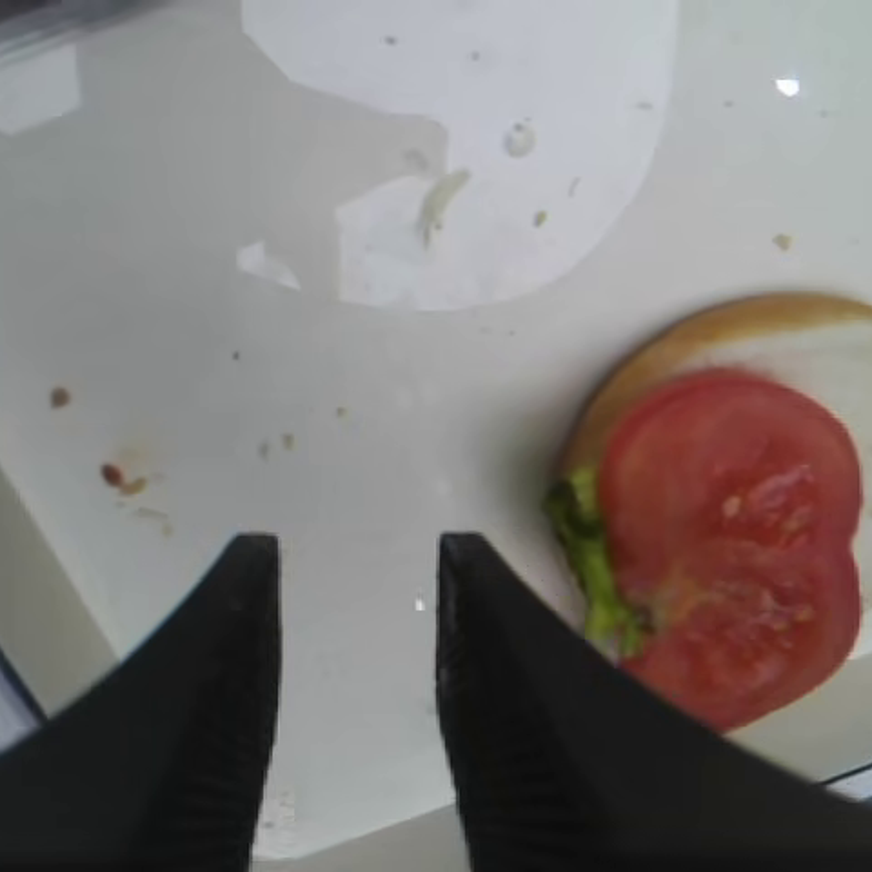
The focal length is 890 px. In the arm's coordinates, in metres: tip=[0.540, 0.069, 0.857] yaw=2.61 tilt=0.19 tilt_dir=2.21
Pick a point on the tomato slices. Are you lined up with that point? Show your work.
Tomato slices: pixel (734, 535)
Spot straight below the gripper: (298, 387)
Offset right in the image ≈ 0.086 m
Offset up in the image ≈ -0.027 m
Image right, in the arm's axes = (cos(yaw), sin(yaw)) = (cos(2.61), sin(2.61)) = (-0.862, 0.507)
Image up, in the arm's axes = (-sin(yaw), cos(yaw)) = (-0.507, -0.862)
Move = offset right * image right + offset up * image up = 0.086 * (-0.862, 0.507) + (-0.027) * (-0.507, -0.862) = (-0.060, 0.067) m
Target = tip + move = (0.540, 0.069) + (-0.060, 0.067) = (0.480, 0.136) m
Length of the move = sqrt((-0.060)^2 + 0.067^2) = 0.090 m
Lined up (within 0.02 m)? 0.090 >= 0.02, so no
